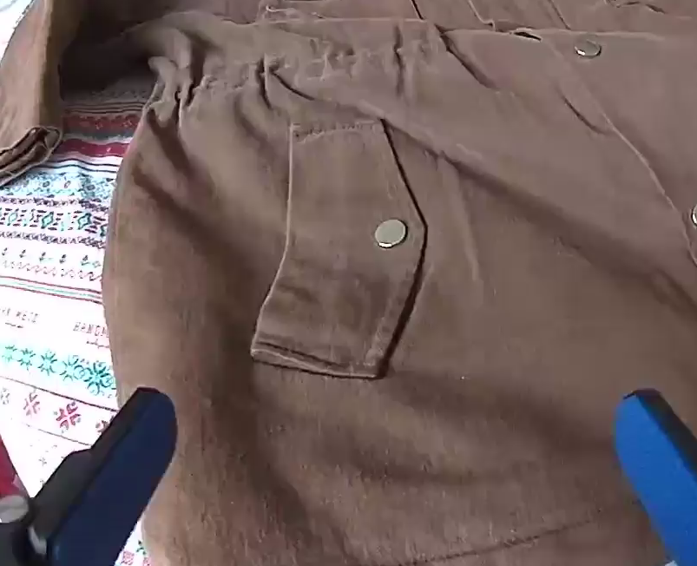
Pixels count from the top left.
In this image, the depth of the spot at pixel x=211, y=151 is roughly 28.1 centimetres.
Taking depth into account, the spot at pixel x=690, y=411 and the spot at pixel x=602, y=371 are 3.9 centimetres apart.
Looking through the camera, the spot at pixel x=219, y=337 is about 20.9 centimetres away.
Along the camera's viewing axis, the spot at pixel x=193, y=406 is 18.6 centimetres out.
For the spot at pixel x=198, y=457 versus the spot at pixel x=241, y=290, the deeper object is the spot at pixel x=241, y=290.
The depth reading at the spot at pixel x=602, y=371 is 18.4 centimetres.
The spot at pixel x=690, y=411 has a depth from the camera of 16.7 centimetres.
